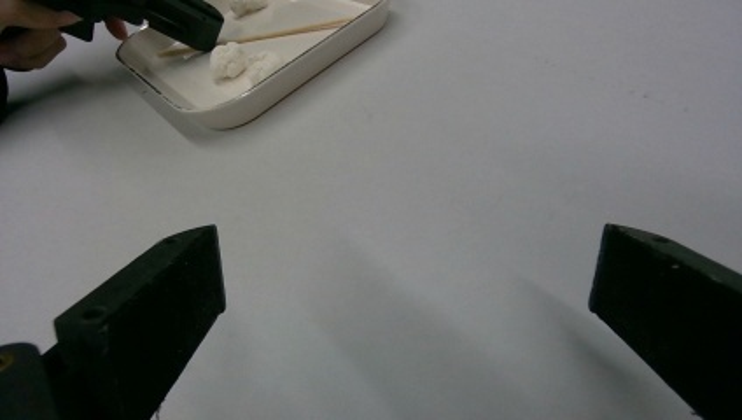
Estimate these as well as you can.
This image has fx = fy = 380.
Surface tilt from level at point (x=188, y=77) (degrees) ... 1
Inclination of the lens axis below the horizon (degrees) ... 50
